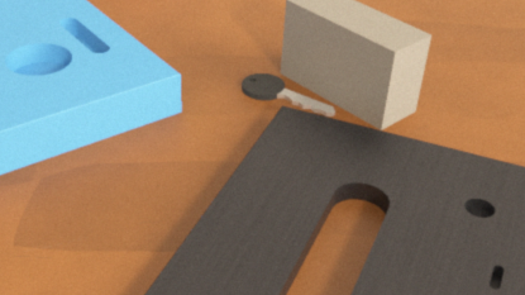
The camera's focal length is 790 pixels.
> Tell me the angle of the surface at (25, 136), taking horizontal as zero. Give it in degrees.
90
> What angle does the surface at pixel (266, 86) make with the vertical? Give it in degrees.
90
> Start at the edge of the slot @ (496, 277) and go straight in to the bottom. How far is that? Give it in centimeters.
0.6
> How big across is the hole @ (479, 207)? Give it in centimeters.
1.3
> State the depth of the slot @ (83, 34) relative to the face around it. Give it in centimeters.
1.1
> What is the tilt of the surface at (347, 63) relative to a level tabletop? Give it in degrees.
90
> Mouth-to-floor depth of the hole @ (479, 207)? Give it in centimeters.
0.5
